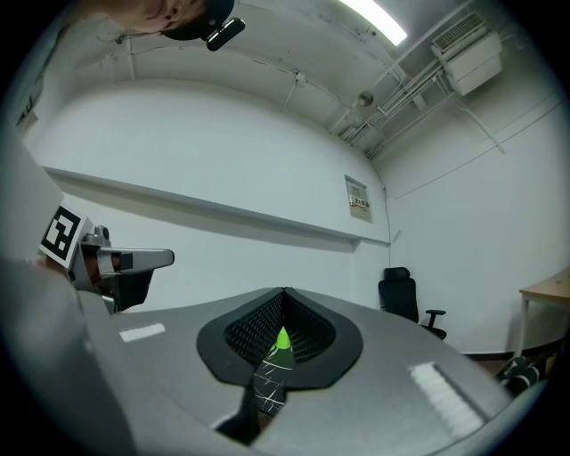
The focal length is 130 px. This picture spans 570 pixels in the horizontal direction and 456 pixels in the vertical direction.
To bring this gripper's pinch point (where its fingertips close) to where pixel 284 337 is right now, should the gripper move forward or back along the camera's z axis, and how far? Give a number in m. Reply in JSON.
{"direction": "forward", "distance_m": 0.422}

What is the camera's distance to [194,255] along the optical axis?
0.774 metres

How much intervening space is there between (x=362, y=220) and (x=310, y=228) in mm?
671

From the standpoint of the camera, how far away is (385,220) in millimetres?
1614

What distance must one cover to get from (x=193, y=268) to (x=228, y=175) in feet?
2.200

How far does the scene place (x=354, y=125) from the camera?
5.178 ft

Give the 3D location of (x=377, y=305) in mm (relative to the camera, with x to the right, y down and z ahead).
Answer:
(1020, 927, 1184)

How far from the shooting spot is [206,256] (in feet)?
2.634

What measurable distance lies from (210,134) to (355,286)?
196.9 centimetres

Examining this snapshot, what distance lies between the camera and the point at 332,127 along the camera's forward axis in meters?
1.631

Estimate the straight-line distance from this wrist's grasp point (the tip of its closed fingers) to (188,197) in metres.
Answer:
0.885

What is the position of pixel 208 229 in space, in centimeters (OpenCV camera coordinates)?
(-53.4, 4.6, 86.1)

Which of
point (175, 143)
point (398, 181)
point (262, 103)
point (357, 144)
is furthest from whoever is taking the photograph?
point (357, 144)

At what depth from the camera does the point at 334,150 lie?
156.2 centimetres

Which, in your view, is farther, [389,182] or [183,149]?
[389,182]

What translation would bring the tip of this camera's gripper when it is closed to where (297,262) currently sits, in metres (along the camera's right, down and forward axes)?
(0.101, 0.271, 0.965)

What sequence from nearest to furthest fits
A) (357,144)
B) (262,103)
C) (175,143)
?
(175,143), (262,103), (357,144)

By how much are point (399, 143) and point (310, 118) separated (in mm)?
1488

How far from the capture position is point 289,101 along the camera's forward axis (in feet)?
4.549

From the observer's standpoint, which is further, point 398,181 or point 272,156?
point 398,181

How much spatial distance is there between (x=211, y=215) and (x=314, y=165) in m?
1.060

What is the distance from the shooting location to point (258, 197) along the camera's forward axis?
0.915 m

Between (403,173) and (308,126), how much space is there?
152.4cm

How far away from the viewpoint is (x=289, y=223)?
1.071 meters

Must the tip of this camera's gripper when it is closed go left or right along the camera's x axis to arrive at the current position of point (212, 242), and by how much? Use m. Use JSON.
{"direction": "left", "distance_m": 0.493}

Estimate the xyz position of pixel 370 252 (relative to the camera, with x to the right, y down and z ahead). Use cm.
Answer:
(96.6, 33.6, 135.3)

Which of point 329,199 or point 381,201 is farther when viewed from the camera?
point 381,201
